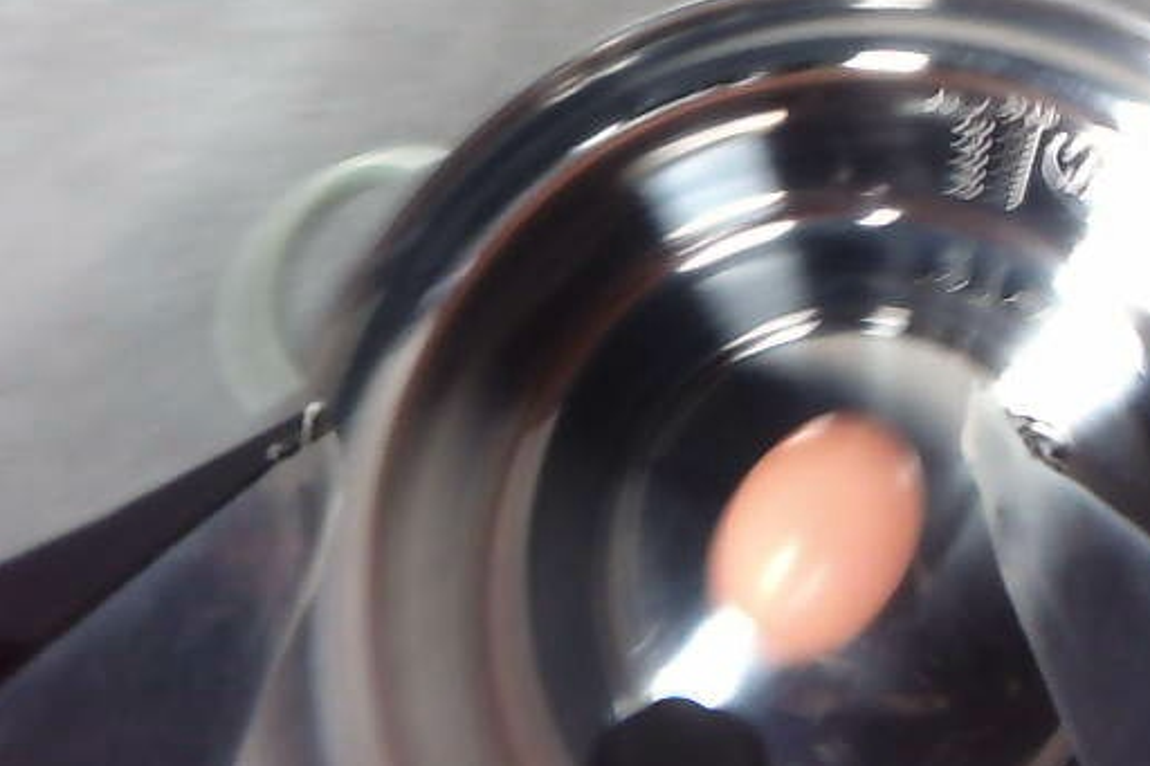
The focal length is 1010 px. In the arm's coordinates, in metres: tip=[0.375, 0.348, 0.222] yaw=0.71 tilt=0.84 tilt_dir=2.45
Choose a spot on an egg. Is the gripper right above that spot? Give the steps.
Egg: at (818, 529)
Where the gripper would land: (748, 561)
Error right in the image ≈ 0.016 m
Error up in the image ≈ 0.006 m
Image right, in the arm's axes = (cos(yaw), sin(yaw)) = (cos(0.71), sin(0.71)) = (0.758, 0.652)
Image up, in the arm's axes = (-sin(yaw), cos(yaw)) = (-0.652, 0.758)
Move = error right × image right + error up × image up = 0.016 × (0.758, 0.652) + 0.006 × (-0.652, 0.758) = (0.008, 0.015) m
New position = tip + move = (0.375, 0.348) + (0.008, 0.015) = (0.383, 0.363) m
Distance to move = √(0.008² + 0.015²) = 0.017 m
Lined up (within 0.02 m)? 0.017 < 0.02, so yes
